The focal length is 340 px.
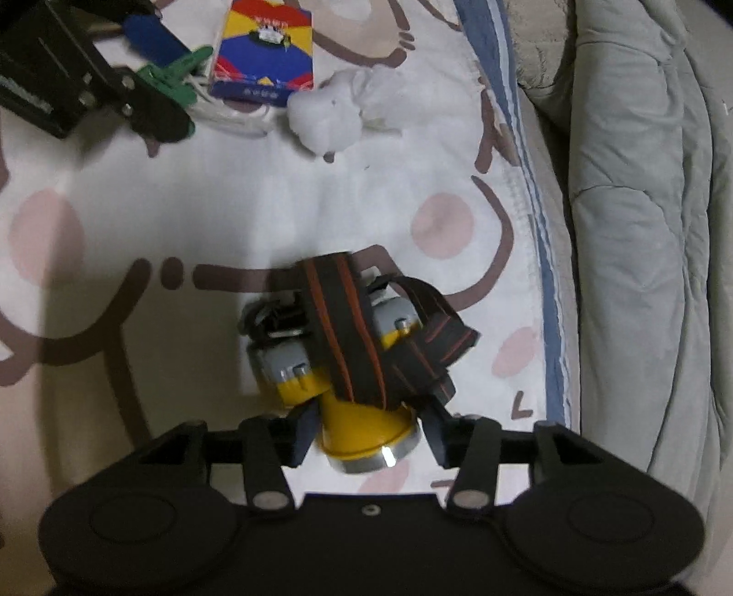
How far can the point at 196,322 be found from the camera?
0.142 meters

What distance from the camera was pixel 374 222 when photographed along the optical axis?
0.194m

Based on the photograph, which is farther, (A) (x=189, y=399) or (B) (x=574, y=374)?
(B) (x=574, y=374)

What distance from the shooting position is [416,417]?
0.130 metres

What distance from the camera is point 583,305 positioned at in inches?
14.30

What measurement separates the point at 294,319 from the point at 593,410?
400mm

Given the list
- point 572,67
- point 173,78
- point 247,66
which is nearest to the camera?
point 173,78

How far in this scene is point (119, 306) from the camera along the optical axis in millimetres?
121

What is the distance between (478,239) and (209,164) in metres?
0.172

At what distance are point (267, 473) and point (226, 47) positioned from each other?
20.3 cm

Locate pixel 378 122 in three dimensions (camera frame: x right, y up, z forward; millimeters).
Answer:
(2, 123, 189)

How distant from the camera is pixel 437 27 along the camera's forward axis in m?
0.223

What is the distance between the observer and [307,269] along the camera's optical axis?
0.117 metres

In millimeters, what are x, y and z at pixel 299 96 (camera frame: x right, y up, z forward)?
(-40, 118, 150)

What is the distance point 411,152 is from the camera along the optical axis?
0.673 ft

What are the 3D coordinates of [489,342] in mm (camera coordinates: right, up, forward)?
(78, -16, 222)

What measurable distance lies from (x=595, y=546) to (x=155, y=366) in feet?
0.538

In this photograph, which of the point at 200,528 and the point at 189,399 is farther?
the point at 189,399

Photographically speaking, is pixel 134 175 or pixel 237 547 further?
pixel 134 175

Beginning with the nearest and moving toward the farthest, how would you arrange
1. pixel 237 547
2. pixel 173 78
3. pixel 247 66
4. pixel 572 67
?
pixel 237 547, pixel 173 78, pixel 247 66, pixel 572 67

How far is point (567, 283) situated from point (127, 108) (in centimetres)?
42.4

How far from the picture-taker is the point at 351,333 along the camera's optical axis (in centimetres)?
11.6

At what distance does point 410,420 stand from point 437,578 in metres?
0.089
